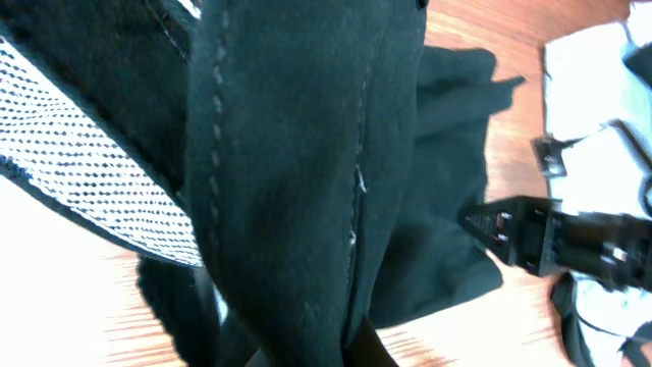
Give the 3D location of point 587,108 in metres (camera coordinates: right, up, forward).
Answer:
(0.369, 0.108, 0.465)

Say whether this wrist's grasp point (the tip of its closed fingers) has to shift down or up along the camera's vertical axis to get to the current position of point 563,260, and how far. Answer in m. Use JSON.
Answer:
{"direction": "down", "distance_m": 0.030}

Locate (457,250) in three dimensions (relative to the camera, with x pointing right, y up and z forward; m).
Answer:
(0.145, -0.073, 0.367)

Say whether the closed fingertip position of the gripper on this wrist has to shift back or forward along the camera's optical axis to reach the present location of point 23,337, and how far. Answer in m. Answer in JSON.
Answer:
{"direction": "forward", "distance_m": 0.115}

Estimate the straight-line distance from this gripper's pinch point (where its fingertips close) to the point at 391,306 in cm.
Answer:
25.2

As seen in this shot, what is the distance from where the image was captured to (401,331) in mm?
354

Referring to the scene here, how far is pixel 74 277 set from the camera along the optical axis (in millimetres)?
219

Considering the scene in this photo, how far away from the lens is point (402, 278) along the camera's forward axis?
0.326 meters

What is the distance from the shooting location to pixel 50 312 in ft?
0.705

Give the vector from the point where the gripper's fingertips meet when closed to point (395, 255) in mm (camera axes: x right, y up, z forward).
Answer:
(67, -35, 226)

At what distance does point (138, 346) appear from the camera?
240 mm

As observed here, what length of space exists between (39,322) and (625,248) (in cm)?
41.2

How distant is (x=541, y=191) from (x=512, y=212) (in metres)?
0.197

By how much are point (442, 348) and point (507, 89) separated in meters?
0.318

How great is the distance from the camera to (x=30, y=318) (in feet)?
0.690

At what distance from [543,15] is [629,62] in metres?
0.187

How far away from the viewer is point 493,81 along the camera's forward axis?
387 mm

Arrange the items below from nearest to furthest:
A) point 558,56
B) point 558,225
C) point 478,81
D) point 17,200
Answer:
point 17,200 < point 558,225 < point 478,81 < point 558,56

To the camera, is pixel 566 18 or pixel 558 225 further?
pixel 566 18

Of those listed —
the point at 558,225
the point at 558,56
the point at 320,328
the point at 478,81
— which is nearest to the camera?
the point at 320,328

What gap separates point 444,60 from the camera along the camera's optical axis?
344mm

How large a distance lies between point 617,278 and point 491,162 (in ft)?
0.590

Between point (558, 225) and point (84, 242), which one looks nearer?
point (84, 242)

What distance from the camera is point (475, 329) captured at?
0.409 m

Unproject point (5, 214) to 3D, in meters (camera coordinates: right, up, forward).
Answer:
(-0.198, -0.018, 0.201)

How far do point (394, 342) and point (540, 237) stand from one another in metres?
0.180

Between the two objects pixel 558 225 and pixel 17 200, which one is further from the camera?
pixel 558 225
